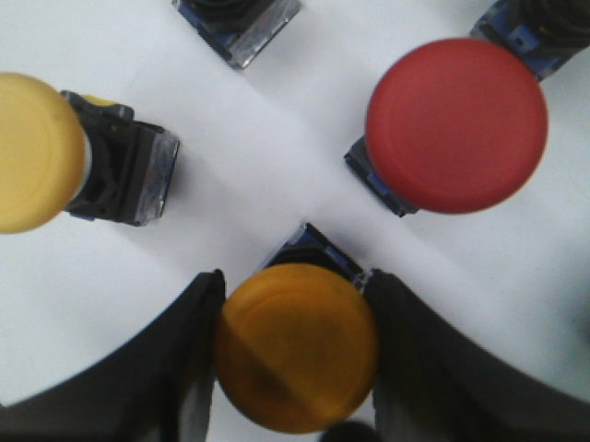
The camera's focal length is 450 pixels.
What width must the gripper clear to close on the red button near [456, 124]? I need it in cm. Leave out the unit.
=> 4
Give the depth of the yellow button near [297, 348] relative to the camera. I need it in cm. Leave out the unit.
=> 10
Between the yellow button near [297, 348] and the red button near [456, 124], how far is it? I need it in cm. Leave out the unit.
=> 6
